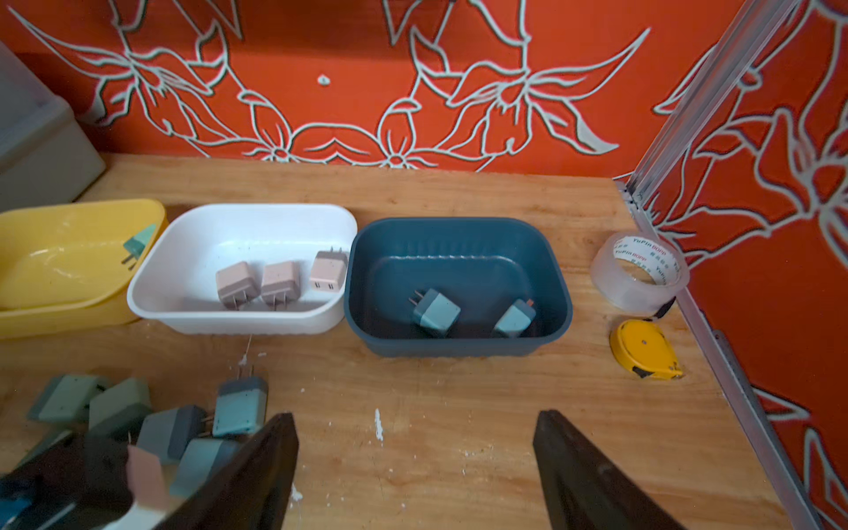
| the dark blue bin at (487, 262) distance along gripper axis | 322mm |
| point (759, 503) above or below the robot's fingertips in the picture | below |
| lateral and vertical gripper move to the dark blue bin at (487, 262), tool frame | 102mm right; 109mm down |
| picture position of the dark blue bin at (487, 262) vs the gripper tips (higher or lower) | higher |
